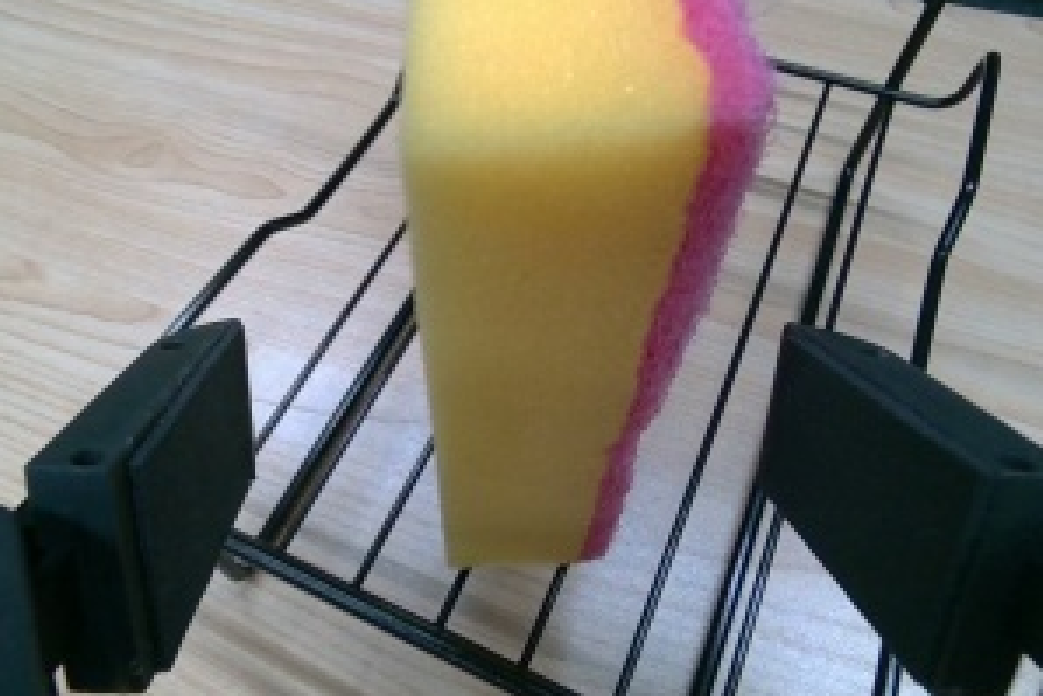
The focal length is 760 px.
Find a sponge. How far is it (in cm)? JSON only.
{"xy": [589, 92], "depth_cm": 6.0}
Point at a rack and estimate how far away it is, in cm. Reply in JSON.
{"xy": [337, 529], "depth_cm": 19.1}
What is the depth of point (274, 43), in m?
0.304
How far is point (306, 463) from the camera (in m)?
0.199
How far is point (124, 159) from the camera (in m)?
0.273
